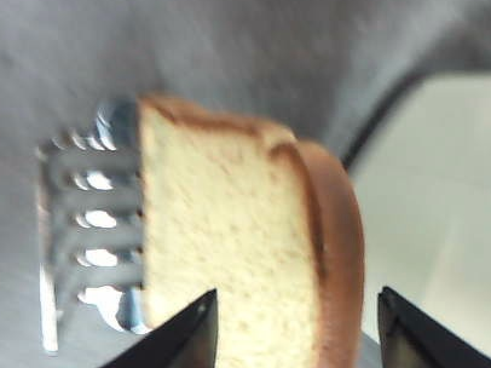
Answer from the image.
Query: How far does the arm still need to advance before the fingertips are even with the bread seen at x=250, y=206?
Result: 0.046 m
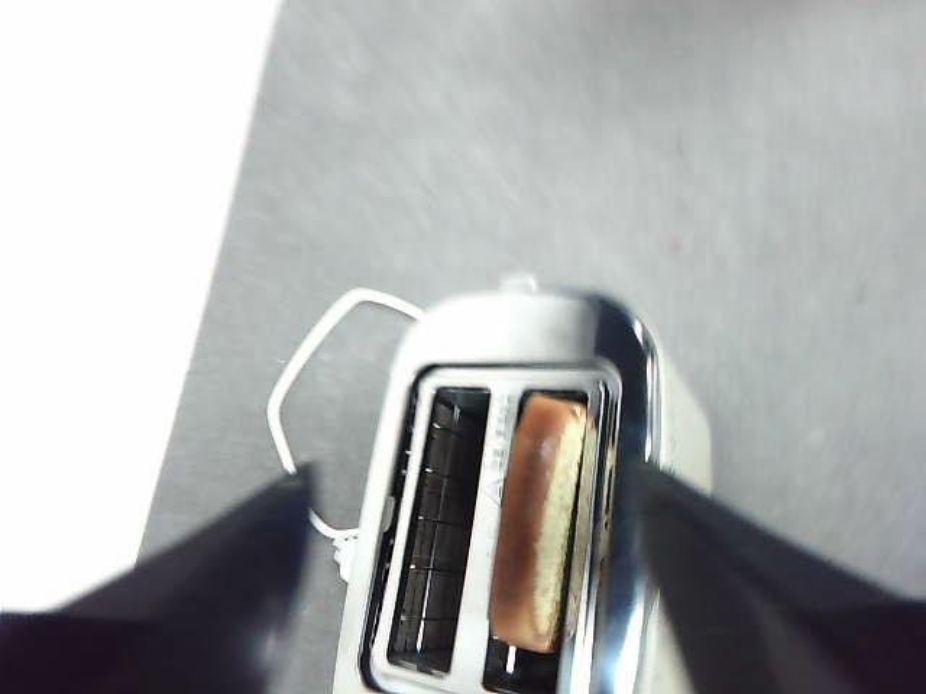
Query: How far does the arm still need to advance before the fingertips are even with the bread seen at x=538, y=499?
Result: 0.119 m
